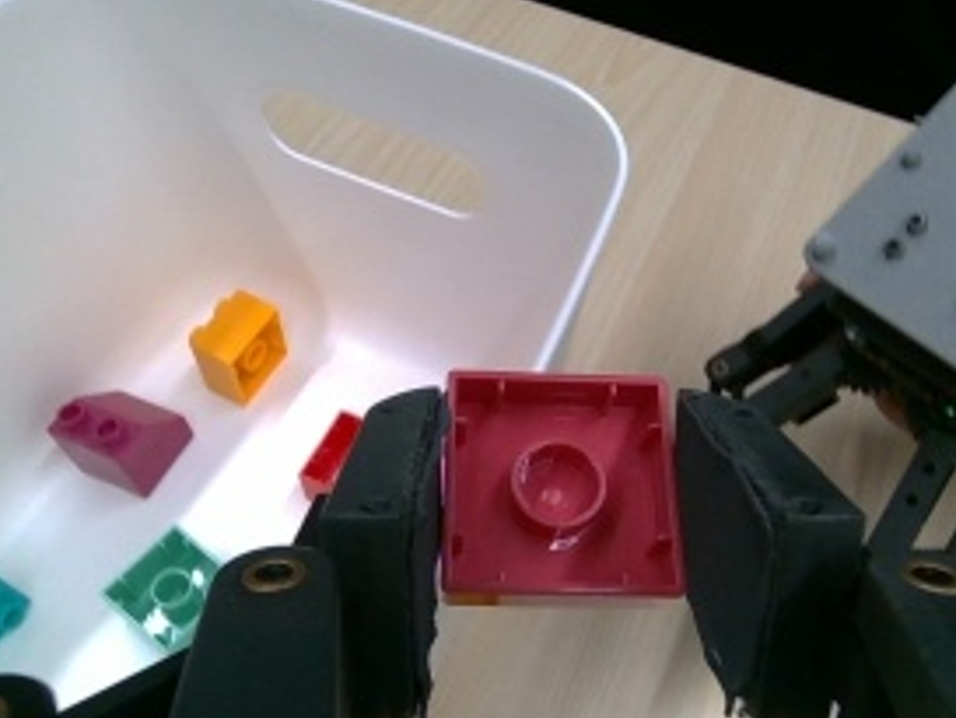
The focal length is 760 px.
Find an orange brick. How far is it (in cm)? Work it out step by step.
Pixel: (236, 344)
Endpoints: (207, 382), (274, 306)
Apparent span = sqrt((274 - 207)**2 + (382 - 306)**2) = 101 px
Actual span ~ 4.1 cm
Depth = focal length * actual span / apparent span = 760 * 4.1 / 101 = 30.9 cm
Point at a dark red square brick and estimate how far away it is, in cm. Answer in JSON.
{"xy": [562, 488], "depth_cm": 9.7}
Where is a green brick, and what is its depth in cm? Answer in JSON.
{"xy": [166, 586], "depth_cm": 25.0}
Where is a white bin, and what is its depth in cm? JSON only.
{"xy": [579, 131], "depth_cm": 20.9}
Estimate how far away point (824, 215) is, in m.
0.408
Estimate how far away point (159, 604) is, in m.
0.245
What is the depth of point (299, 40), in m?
0.231
